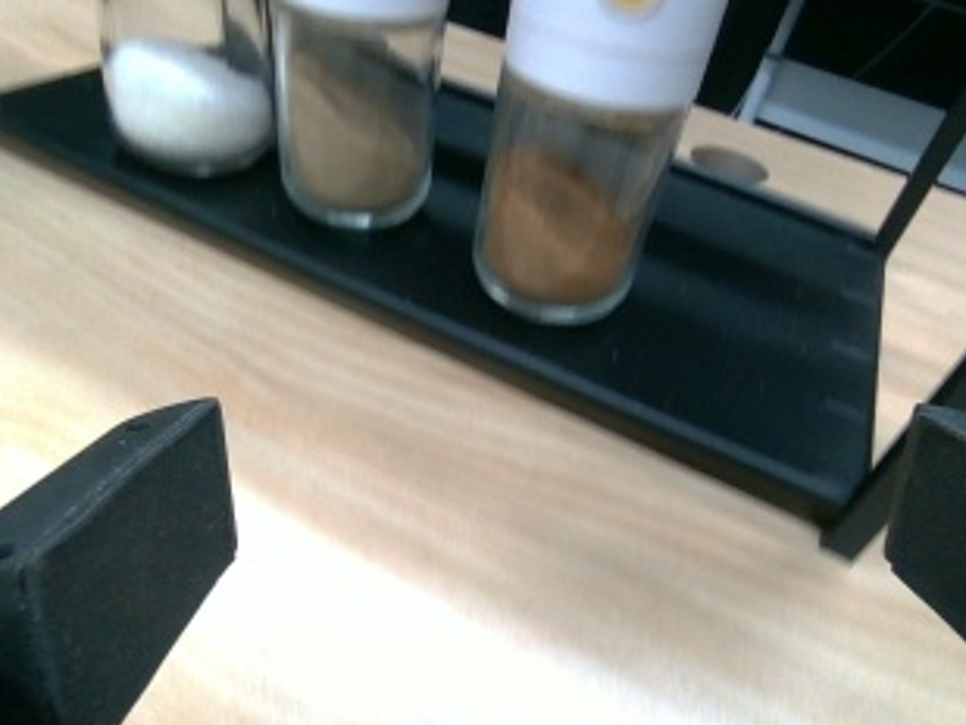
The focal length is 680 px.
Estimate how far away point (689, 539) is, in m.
0.20
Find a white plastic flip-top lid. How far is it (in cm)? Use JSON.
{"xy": [614, 54], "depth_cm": 17.7}
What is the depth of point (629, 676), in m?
0.17
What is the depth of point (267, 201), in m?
0.28
